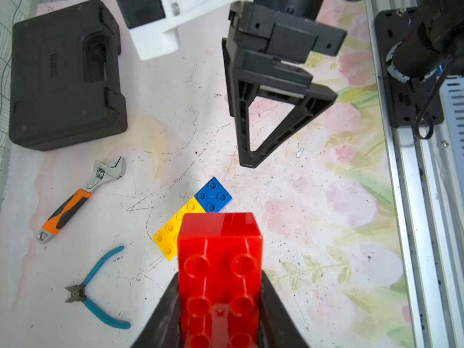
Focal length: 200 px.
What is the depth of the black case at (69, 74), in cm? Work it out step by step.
Physical size ≈ 18.8 cm
Edge pixels: (10, 80), (118, 70)
Size in the image = √((118 - 10)² + (80 - 70)²) = 108 px
Depth = focal length × physical size / size in the image = 200 × 18.8 / 108 = 34.8 cm
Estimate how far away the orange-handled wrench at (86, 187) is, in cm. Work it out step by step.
Physical size ≈ 18.3 cm
Edge pixels: (41, 227), (121, 157)
Size in the image = √((121 - 41)² + (227 - 157)²) = 106 px
Depth = focal length × physical size / size in the image = 200 × 18.3 / 106 = 34.5 cm
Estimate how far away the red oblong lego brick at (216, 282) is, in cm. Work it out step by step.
Physical size ≈ 3.1 cm
Edge pixels: (179, 282), (260, 282)
Size in the image = 260 - 179 = 81 px
Depth = focal length × physical size / size in the image = 200 × 3.1 / 81 = 7.7 cm
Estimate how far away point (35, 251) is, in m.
0.359
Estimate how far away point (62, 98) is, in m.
0.330
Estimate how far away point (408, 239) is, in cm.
29.2
